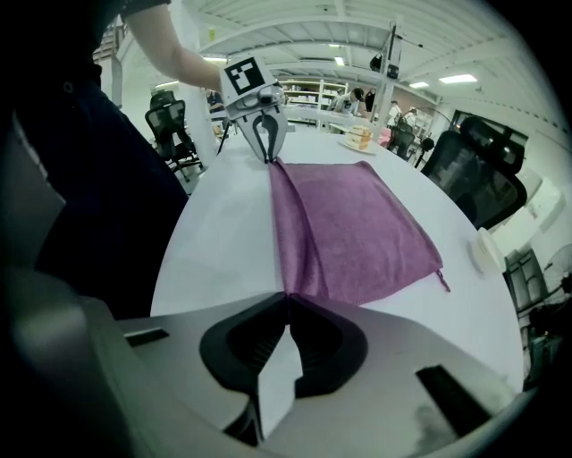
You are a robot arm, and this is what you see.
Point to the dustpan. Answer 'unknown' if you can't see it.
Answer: unknown
Estimate how far pixel x=251, y=241 lies from pixel x=188, y=309 in the physical scene. Write numbers in words.
Answer: one hundred four millimetres
Pixel x=390, y=245 is how far from the camera? Write numbers in words.
Answer: one hundred fifty-four millimetres
Find out if the towel @ x=349, y=224 is farther than 83 millimetres from the camera
Answer 'unknown' if you can't see it.
Answer: yep
